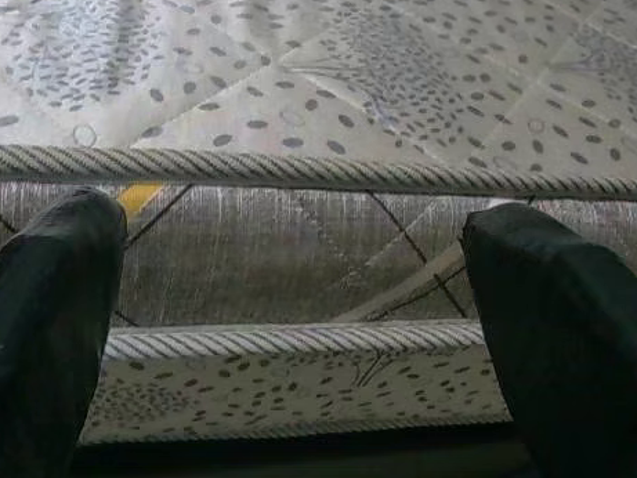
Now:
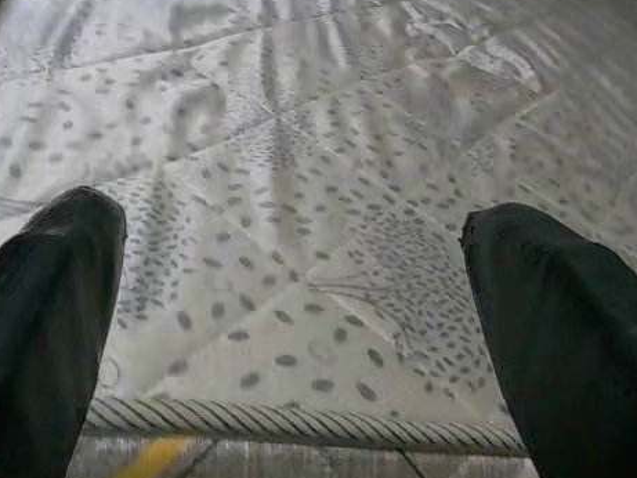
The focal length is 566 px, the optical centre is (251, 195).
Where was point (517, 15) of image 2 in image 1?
out of view
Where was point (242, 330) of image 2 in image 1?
[213, 103]
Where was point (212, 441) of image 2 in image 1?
[186, 185]
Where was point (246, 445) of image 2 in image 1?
[219, 189]
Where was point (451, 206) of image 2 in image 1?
[429, 3]
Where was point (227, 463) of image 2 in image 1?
[202, 204]
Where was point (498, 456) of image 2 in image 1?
[465, 196]
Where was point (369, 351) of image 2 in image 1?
[340, 116]
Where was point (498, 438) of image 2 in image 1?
[464, 179]
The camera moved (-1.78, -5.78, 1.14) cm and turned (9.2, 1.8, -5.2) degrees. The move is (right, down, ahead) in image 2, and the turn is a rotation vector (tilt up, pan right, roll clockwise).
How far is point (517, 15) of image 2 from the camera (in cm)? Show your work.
In image 1: out of view, so can't triangulate
Estimated depth ≈ 75.0 cm
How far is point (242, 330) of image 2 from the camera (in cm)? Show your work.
In image 1: (213, 103)
Lens distortion: small
With the camera's turn undone = (213, 103) rotated by (-9.2, -1.8, 5.2) degrees = (200, 191)
Disparity in y = 191 − 330 = -139 px
Pixels from centre = 191 − 195 = -4 px
Depth = (focal length × move down − pixels from centre × move ahead) ÷ disparity = (566 × (-5.78) − (-4) × 1.14) ÷ (-139) = (-3271.48 − (-4.56)) ÷ (-139) = -3266.92 ÷ (-139) = 23.5 cm
